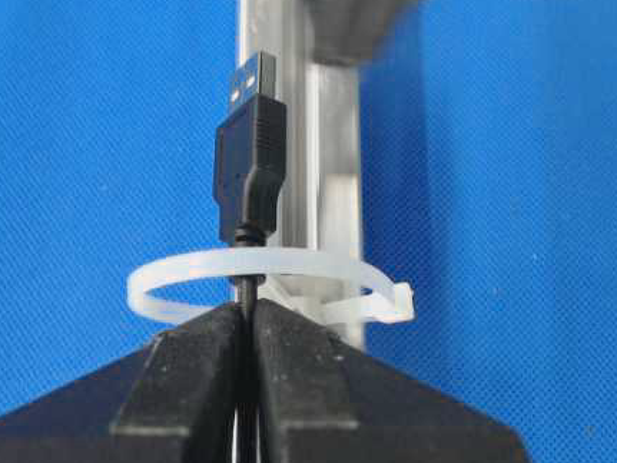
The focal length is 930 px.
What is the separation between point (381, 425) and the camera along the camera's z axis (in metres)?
0.097

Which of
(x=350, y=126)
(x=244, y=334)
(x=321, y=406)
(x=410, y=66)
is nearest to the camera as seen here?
(x=321, y=406)

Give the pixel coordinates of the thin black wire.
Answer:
(251,287)

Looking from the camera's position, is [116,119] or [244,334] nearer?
[244,334]

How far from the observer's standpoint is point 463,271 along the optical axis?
0.794 feet

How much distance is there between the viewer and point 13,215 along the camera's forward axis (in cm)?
24.1

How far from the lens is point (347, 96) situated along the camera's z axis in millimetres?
234

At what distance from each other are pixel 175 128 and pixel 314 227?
57 mm

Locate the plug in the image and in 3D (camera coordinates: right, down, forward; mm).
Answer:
(251,152), at (-9, -13, 150)

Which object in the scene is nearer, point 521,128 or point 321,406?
point 321,406

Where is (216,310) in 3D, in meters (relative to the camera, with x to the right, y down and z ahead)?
(-0.015, 0.013, 0.148)

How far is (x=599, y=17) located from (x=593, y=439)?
0.122 meters

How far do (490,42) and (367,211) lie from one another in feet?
0.212

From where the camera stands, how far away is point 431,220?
0.247 metres

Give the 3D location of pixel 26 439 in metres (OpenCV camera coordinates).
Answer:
(-0.028, 0.021, 0.092)

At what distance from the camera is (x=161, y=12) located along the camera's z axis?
0.269m

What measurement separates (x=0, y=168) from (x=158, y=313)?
9.1cm

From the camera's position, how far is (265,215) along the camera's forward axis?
0.498ft

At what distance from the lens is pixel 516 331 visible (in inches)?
9.31
